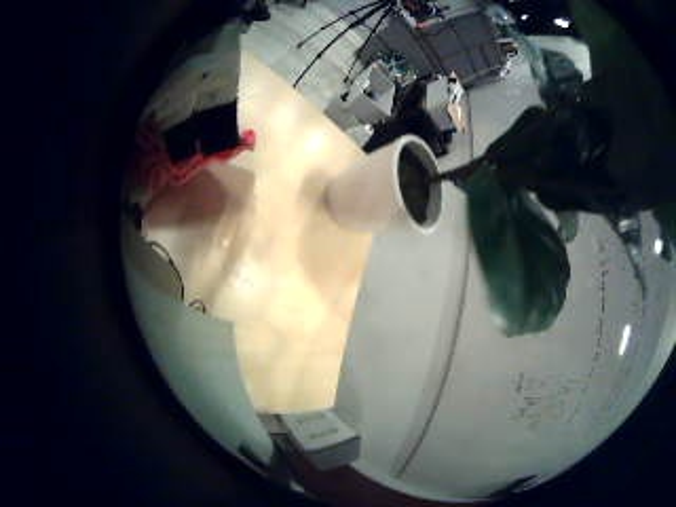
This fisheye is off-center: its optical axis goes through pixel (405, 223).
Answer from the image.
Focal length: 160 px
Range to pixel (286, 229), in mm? 268 mm
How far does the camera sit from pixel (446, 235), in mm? 803 mm
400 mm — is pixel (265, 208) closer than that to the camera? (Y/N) Y
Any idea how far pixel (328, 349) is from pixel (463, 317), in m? 0.545 m
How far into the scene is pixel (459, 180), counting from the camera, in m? 0.227 m
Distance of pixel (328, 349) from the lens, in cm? 30.1 cm
